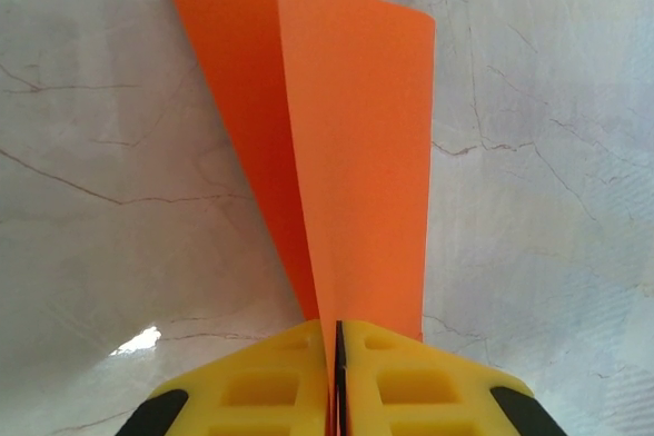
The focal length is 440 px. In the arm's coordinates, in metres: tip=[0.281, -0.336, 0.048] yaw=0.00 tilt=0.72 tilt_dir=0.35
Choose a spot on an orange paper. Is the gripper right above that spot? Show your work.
Orange paper: at (350, 131)
Where the gripper would land: (265, 292)
Gap right in the picture ≈ 0.027 m
Gap up in the picture ≈ 0.040 m
Picture right, in the arm's axes = (cos(yaw), sin(yaw)) = (cos(0.00), sin(0.00)) = (1.000, 0.000)
Picture up, in the arm's axes = (-sin(yaw), cos(yaw)) = (0.000, 1.000)
Move = gap right · picture right + gap up · picture up = 0.027 · (1.000, 0.000) + 0.040 · (0.000, 1.000) = (0.027, 0.040) m
New position = tip + move = (0.281, -0.336) + (0.027, 0.040) = (0.308, -0.296) m
Distance to move = √(0.027² + 0.040²) = 0.048 m
Lined up (within 0.02 m)? 0.048 ≥ 0.02, so no
